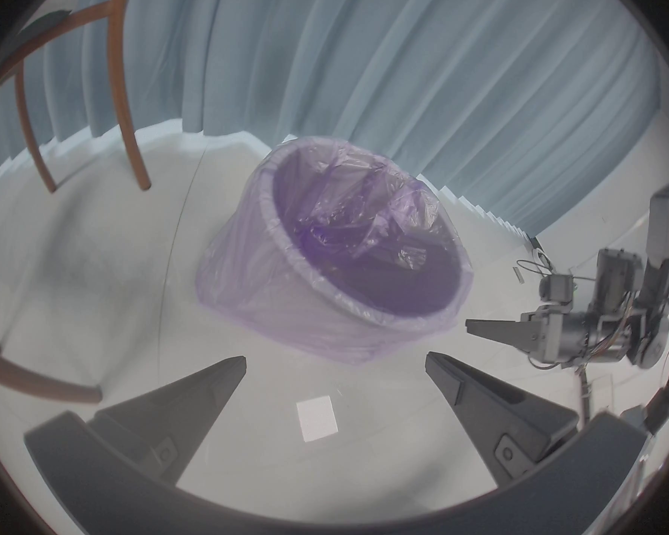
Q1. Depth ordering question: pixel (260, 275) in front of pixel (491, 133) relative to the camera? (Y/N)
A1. Y.

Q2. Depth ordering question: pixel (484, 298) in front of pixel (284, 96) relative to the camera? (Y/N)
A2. N.

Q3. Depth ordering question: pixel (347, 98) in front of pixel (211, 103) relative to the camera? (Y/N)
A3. N.

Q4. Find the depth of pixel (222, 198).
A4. Approximately 0.391 m.

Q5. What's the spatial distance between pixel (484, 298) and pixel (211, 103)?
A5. Approximately 1.090 m.

